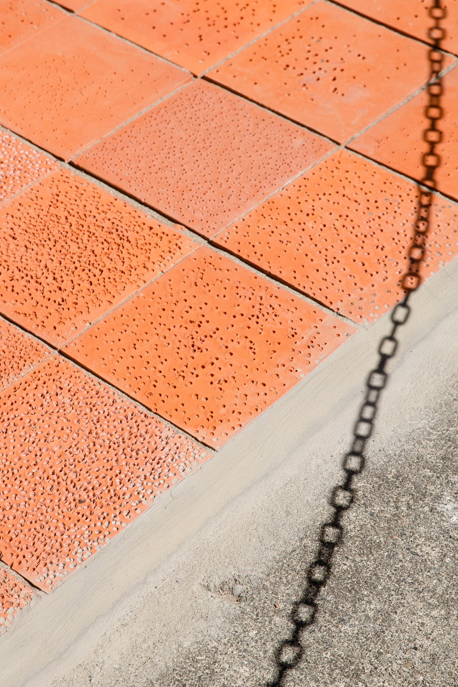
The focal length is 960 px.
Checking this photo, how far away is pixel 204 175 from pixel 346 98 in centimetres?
90

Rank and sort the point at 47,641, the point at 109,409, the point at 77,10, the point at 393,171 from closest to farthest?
the point at 47,641, the point at 109,409, the point at 393,171, the point at 77,10

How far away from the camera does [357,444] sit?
3.74 metres

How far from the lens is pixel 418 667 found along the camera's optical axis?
10.4 ft

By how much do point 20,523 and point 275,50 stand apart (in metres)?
2.98

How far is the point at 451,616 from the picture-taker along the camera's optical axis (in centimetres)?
327

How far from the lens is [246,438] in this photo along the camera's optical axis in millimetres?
3734

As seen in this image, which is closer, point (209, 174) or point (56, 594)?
point (56, 594)

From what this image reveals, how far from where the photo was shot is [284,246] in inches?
171

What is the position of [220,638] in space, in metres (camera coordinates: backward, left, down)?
(-3.24, 0.03, 0.98)

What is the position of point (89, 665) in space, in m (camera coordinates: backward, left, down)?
(-3.20, 0.46, 1.06)

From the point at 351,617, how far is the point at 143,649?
2.29 ft

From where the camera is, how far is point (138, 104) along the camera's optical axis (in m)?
5.00

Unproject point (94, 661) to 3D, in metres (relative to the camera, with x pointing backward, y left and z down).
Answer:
(-3.21, 0.44, 1.05)

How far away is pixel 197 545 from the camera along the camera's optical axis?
11.4 feet

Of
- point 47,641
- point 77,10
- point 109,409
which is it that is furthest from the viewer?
point 77,10

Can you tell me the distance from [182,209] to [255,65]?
112 centimetres

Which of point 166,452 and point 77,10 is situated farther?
point 77,10

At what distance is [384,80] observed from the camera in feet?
16.4

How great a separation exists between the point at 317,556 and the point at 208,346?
102 centimetres

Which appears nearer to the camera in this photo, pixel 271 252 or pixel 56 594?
pixel 56 594

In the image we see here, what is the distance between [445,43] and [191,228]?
1.87 meters

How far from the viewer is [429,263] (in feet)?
14.0
